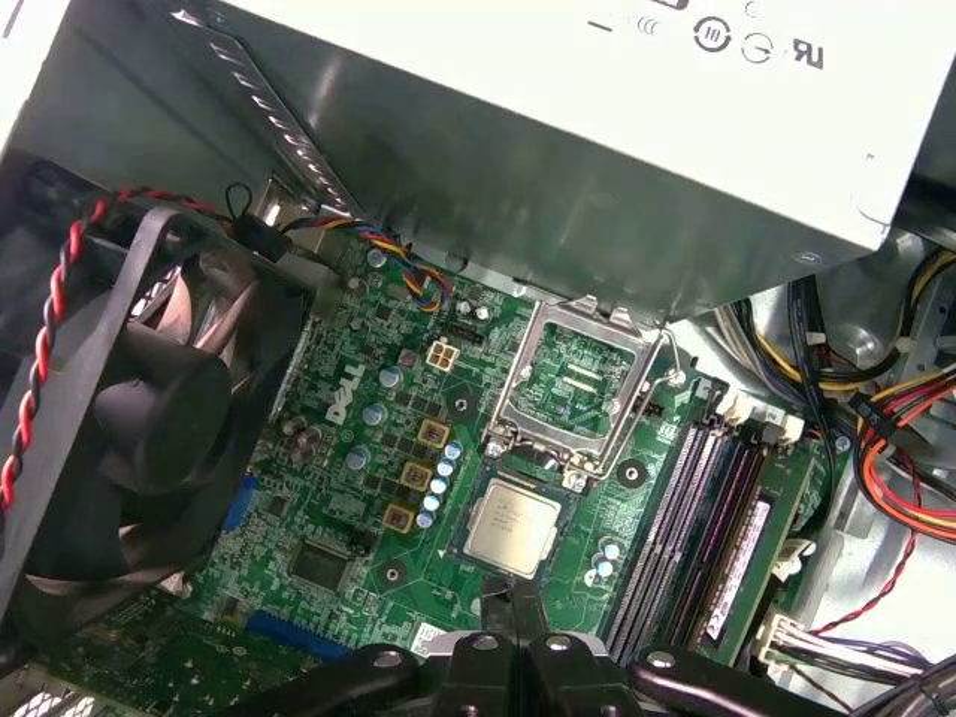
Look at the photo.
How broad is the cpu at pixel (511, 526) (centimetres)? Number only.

3.3

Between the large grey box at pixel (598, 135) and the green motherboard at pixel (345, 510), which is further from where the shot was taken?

green motherboard

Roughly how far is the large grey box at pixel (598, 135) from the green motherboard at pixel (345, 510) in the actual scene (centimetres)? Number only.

18.8

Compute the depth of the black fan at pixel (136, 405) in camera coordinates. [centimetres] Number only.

13.1

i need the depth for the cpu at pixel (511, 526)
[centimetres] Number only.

23.6

